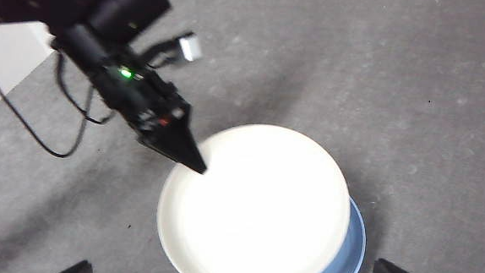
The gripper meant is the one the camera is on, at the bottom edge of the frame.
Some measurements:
Input: From the tips of the fingers, how far is it to the white plate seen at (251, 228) (millimetres)? Answer in JSON.
Output: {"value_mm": 267}
